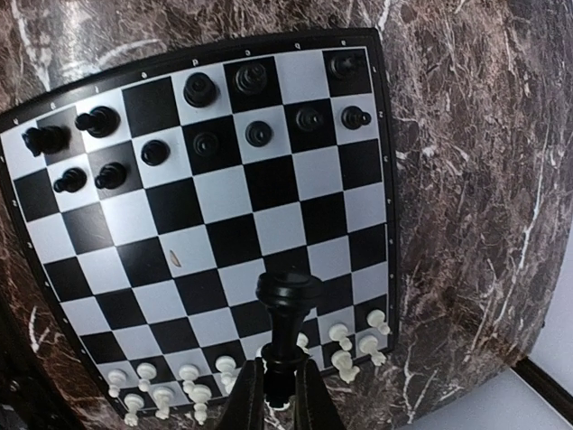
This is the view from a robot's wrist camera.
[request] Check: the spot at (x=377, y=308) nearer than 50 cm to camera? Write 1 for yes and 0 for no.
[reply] 1
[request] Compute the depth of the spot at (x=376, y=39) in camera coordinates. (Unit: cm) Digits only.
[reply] 18.3
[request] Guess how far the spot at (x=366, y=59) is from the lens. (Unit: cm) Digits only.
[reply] 18.6
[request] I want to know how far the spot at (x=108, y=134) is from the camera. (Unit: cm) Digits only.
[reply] 15.9
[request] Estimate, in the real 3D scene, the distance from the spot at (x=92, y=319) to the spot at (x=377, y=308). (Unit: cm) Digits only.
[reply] 23.0
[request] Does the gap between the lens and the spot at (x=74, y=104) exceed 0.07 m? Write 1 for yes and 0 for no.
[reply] 1
